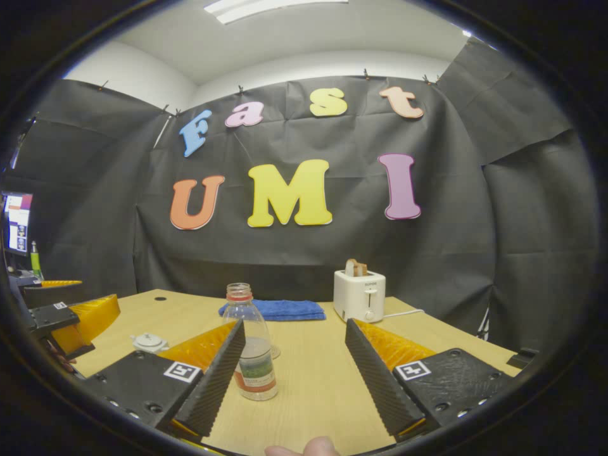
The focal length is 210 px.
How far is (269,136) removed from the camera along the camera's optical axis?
952mm

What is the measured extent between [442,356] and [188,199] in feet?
3.757

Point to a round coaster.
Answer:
(275,351)

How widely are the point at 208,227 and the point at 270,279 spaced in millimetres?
414

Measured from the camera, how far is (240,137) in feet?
3.211

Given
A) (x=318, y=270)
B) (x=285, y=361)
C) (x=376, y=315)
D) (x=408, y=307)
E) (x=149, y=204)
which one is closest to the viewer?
(x=285, y=361)

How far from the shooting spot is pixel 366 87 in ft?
3.068

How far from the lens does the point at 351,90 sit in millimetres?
948

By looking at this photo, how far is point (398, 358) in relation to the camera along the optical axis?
0.257ft

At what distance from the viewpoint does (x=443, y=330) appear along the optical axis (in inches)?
15.55

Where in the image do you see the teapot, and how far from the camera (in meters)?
[149,342], 0.235 meters

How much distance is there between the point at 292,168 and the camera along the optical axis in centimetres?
89.7

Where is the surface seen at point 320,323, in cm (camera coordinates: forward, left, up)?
(57.1, -5.4, -34.2)

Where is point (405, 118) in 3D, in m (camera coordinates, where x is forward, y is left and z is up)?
(0.838, -0.554, 0.676)

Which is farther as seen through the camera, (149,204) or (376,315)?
(149,204)

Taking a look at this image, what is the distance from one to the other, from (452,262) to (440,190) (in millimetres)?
356

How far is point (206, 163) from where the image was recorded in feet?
3.219

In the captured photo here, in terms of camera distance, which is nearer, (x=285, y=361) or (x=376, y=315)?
(x=285, y=361)

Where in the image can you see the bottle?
(251, 345)

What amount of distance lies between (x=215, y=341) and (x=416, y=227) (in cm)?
84.4
